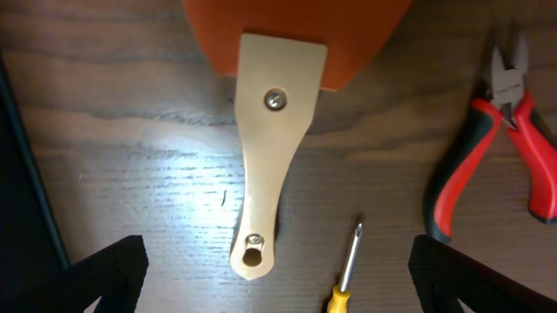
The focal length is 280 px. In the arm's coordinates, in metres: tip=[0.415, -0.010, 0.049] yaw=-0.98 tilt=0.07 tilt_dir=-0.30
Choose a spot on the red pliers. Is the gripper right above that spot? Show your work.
Red pliers: pixel (509, 107)
Spot straight below the gripper: (271, 193)
Error right in the picture ≈ 0.107 m
Error up in the picture ≈ 0.041 m
Picture right, in the arm's axes = (cos(yaw), sin(yaw)) = (cos(-0.98), sin(-0.98)) = (0.557, -0.830)
Picture up, in the arm's axes = (-sin(yaw), cos(yaw)) = (0.830, 0.557)
Move = error right × picture right + error up × picture up = 0.107 × (0.557, -0.830) + 0.041 × (0.830, 0.557) = (0.094, -0.066) m
New position = tip + move = (0.415, -0.010) + (0.094, -0.066) = (0.509, -0.076) m
Length of the move = √(0.094² + (-0.066)²) = 0.115 m
Lined up (within 0.02 m)? 0.115 ≥ 0.02, so no
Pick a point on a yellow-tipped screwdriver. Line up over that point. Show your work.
Yellow-tipped screwdriver: pixel (341, 292)
Spot straight below the gripper: (271, 193)
Error right in the picture ≈ 0.044 m
Error up in the picture ≈ -0.076 m
Picture right, in the arm's axes = (cos(yaw), sin(yaw)) = (cos(-0.98), sin(-0.98)) = (0.557, -0.830)
Picture up, in the arm's axes = (-sin(yaw), cos(yaw)) = (0.830, 0.557)
Move = error right × picture right + error up × picture up = 0.044 × (0.557, -0.830) + (-0.076) × (0.830, 0.557) = (-0.039, -0.079) m
New position = tip + move = (0.415, -0.010) + (-0.039, -0.079) = (0.376, -0.089) m
Length of the move = √((-0.039)² + (-0.079)²) = 0.088 m
Lined up already (within 0.02 m)? 0.088 ≥ 0.02, so no
